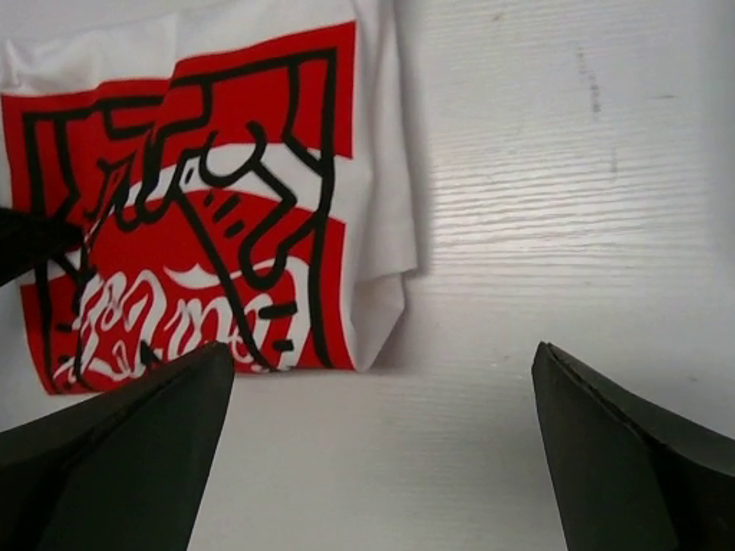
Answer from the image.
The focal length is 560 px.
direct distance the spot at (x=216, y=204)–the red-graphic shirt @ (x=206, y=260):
3 centimeters
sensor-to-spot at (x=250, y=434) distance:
34 centimeters
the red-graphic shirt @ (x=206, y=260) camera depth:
30 centimeters
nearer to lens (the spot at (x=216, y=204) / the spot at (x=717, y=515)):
The spot at (x=717, y=515)
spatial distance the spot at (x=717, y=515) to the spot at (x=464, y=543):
26 centimeters
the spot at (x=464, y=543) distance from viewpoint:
30 centimeters
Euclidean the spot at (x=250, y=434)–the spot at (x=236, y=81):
20 centimeters
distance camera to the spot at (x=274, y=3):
30 centimeters
